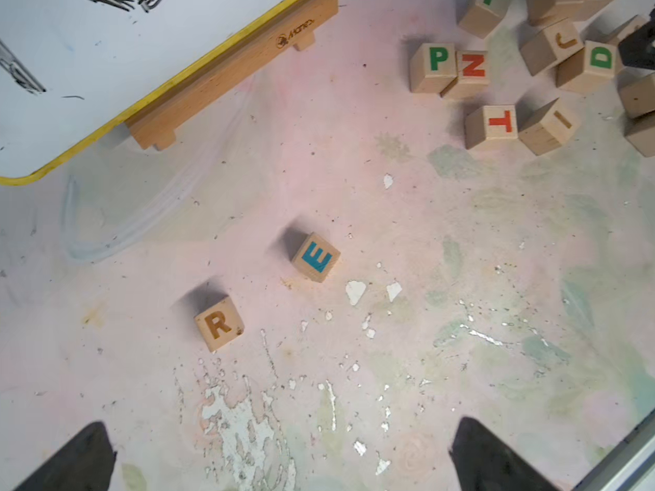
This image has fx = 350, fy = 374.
- Do you know how wide the wooden block at <221, 326> is in centimetres? Just the number.
= 3.2
- Between the wooden stand at <152, 127> and the wooden block at <221, 326>, what's the distance in centimetres? Just the number.
= 15.2
